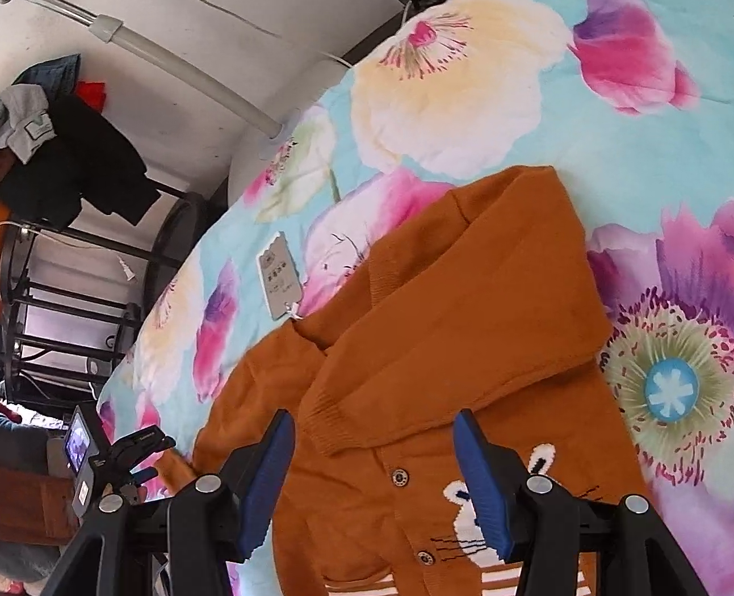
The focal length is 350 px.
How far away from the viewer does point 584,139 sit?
7.32 inches

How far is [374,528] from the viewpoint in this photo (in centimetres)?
20.9

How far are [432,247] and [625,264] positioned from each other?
126 millimetres

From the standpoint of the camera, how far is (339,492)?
24.0 centimetres

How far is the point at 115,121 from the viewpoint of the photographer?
56.9 cm

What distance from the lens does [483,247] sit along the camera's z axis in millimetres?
206

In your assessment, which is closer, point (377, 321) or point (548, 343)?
point (548, 343)

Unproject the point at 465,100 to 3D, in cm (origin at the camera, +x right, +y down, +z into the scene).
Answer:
(8.0, -16.6, 25.0)

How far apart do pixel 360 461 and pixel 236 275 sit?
0.26 m

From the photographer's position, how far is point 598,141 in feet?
0.59

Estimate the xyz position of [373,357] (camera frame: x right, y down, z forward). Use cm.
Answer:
(0.4, 4.1, 23.8)

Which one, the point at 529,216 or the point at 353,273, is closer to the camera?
the point at 529,216

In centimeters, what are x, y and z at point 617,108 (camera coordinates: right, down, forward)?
(17.0, -13.6, 16.9)

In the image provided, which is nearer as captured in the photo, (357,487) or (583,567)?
(583,567)

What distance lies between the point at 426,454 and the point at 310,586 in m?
0.17

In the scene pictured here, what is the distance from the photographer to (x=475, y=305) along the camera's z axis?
7.90 inches

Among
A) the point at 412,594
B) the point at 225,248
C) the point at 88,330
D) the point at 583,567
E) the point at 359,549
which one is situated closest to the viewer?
the point at 583,567

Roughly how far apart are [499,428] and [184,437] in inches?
16.45

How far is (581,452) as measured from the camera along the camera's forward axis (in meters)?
0.15

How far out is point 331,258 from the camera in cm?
30.4

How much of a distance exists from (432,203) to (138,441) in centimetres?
38.4

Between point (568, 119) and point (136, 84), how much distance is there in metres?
0.79

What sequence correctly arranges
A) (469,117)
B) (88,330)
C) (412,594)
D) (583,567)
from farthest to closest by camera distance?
1. (88,330)
2. (469,117)
3. (412,594)
4. (583,567)
